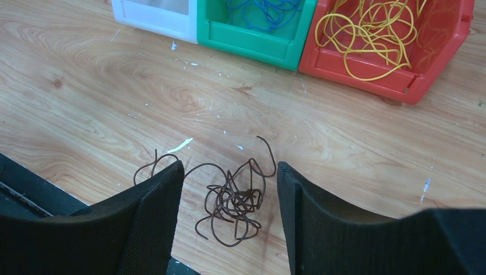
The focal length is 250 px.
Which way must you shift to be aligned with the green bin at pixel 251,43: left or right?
right
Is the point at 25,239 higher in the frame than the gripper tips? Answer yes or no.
no
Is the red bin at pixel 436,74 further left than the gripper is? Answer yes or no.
no
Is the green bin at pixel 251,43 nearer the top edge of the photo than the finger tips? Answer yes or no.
yes
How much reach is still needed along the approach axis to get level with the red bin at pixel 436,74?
3.9 in
